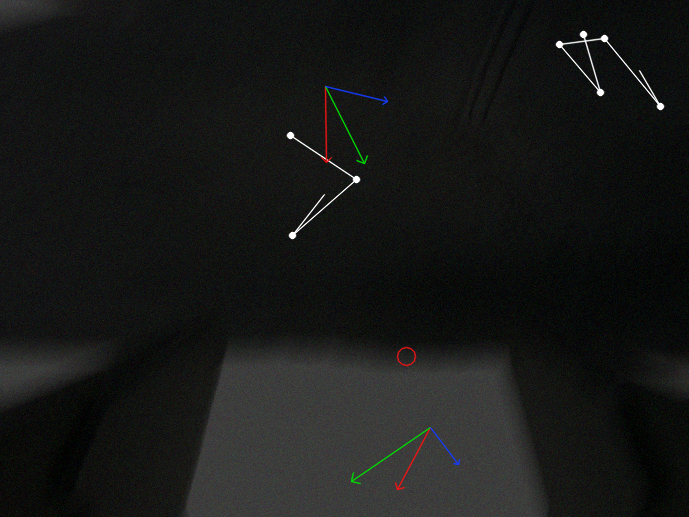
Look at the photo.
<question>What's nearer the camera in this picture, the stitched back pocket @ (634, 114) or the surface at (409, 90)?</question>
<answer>The stitched back pocket @ (634, 114)</answer>
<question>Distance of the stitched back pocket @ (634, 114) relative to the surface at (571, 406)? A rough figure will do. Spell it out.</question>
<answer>One hundred twenty-nine millimetres</answer>
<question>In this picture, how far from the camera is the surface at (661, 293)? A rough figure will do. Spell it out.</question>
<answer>One hundred eighty-eight millimetres</answer>
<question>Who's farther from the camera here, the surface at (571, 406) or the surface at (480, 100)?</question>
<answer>The surface at (480, 100)</answer>
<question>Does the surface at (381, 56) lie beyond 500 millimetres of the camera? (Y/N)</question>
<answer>N</answer>
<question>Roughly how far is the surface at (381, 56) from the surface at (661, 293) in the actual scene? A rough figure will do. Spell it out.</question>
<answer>One hundred forty-five millimetres</answer>
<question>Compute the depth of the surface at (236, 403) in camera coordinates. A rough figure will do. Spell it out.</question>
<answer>Two hundred seventy-eight millimetres</answer>
